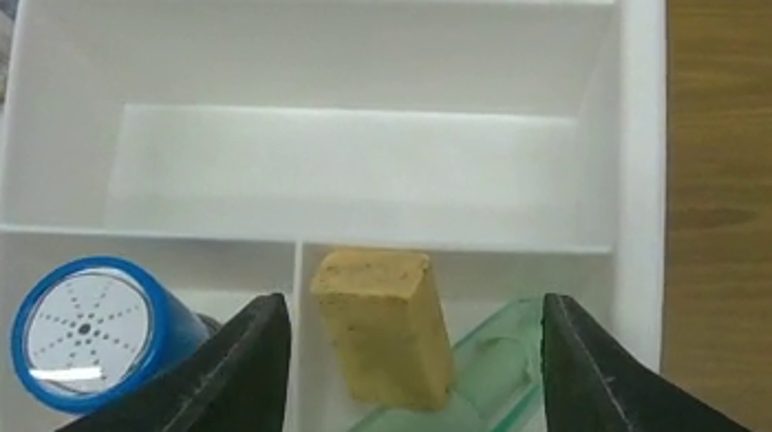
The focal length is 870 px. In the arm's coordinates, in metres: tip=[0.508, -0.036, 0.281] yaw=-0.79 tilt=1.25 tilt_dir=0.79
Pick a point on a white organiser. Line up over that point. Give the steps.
White organiser: at (342, 1)
Where the gripper would land: (421, 346)
Error right in the image: about -0.017 m
Error up in the image: about 0.076 m
Image right, in the arm's axes = (cos(yaw), sin(yaw)) = (cos(-0.79), sin(-0.79)) = (0.704, -0.710)
Image up, in the arm's axes = (-sin(yaw), cos(yaw)) = (0.710, 0.704)
Move = error right * image right + error up * image up = -0.017 * (0.704, -0.710) + 0.076 * (0.710, 0.704) = (0.042, 0.066) m
New position = tip + move = (0.508, -0.036) + (0.042, 0.066) = (0.550, 0.030) m
Length of the move = sqrt(0.042^2 + 0.066^2) = 0.078 m
Lined up to begin with (within 0.02 m)? 0.078 >= 0.02, so no
